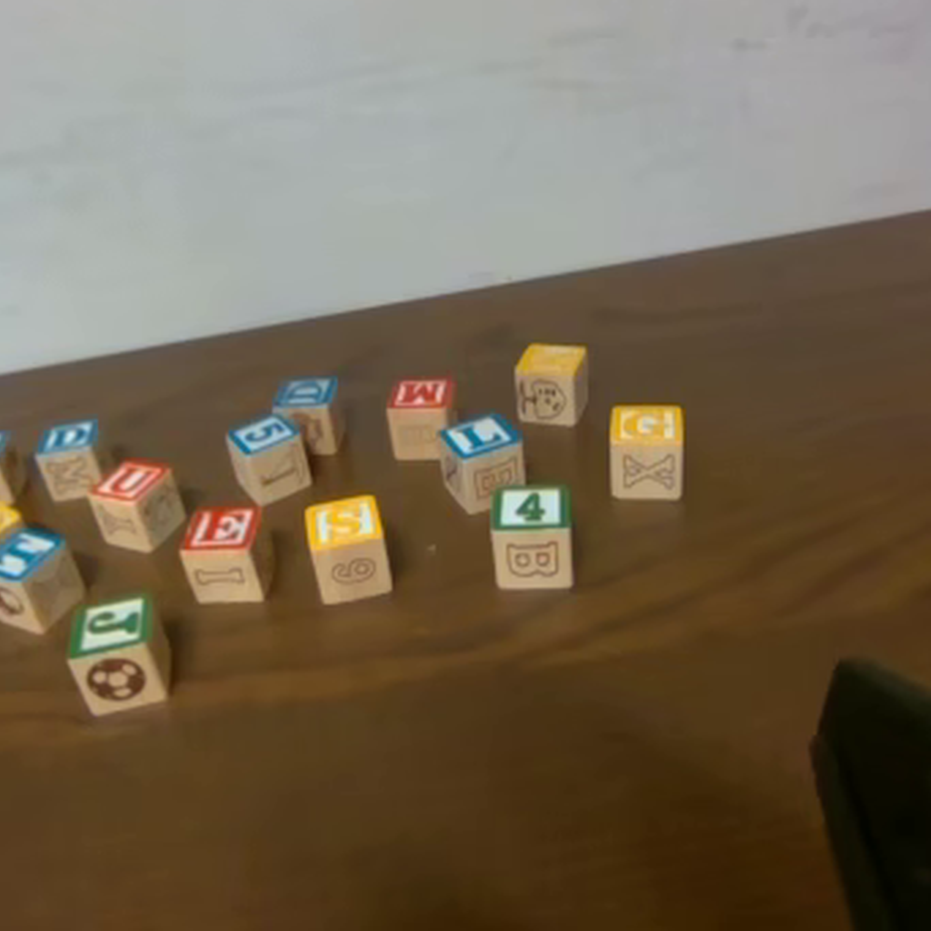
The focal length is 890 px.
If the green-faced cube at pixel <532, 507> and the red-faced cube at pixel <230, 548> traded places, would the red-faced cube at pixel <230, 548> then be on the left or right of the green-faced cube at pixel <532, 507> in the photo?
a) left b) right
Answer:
b
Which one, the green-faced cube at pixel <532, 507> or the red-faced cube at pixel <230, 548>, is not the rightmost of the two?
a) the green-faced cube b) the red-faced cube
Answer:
b
